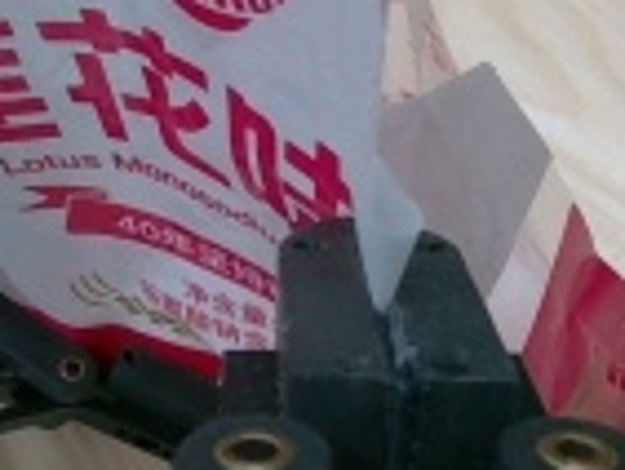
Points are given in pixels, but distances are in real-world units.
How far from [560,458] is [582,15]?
0.241 metres

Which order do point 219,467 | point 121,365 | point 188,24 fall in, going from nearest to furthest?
point 219,467 < point 188,24 < point 121,365

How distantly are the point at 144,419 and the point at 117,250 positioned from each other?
0.131 ft

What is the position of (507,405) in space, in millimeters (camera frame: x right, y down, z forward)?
(16, 14, 79)

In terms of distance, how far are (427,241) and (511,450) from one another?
3.8cm

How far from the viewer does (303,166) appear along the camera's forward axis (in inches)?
4.25

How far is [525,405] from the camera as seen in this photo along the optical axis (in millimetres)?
81

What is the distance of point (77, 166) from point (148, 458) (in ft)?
0.369

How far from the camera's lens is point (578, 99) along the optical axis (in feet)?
0.893

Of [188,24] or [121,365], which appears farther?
[121,365]

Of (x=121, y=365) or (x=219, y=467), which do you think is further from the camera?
(x=121, y=365)

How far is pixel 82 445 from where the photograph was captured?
24.0cm

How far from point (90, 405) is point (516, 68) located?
0.544ft

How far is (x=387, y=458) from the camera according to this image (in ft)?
0.266

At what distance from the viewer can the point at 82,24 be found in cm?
12.4

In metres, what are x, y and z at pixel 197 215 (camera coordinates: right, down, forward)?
(-0.017, -0.003, 0.144)

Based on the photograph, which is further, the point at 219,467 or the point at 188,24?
the point at 188,24

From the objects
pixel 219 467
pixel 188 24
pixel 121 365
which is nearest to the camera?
pixel 219 467

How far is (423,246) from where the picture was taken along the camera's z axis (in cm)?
10.6

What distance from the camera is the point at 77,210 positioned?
0.151m

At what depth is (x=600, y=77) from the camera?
27.5cm

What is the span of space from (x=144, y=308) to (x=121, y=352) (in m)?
0.015

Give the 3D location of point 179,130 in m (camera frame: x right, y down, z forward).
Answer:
(-0.018, -0.014, 0.133)
